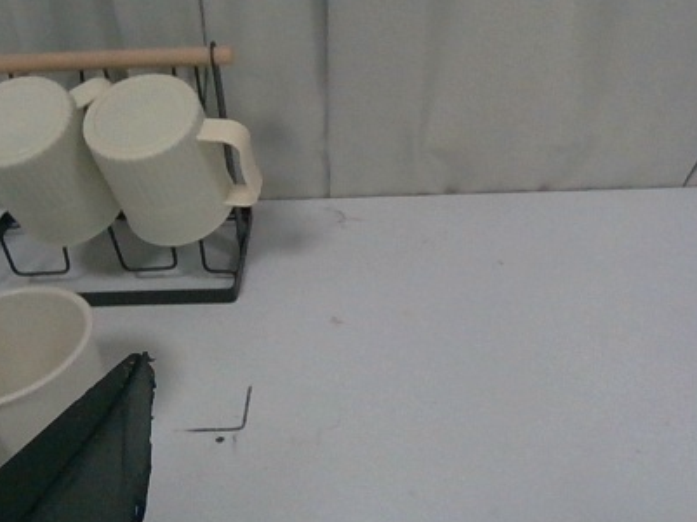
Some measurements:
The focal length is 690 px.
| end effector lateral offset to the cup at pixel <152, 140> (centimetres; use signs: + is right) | -13.3 |
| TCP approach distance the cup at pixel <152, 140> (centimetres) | 31.4 |
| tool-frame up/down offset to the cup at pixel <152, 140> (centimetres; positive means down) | 11.2 |
